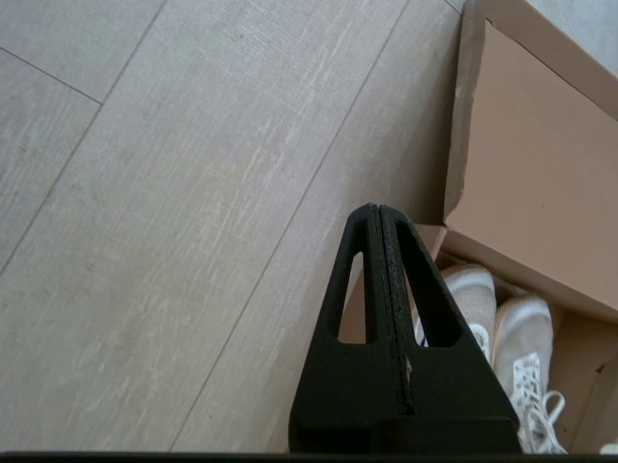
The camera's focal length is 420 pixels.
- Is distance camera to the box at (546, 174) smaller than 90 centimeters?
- yes
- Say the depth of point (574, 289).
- Approximately 39 centimeters.
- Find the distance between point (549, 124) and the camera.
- 43 centimeters.
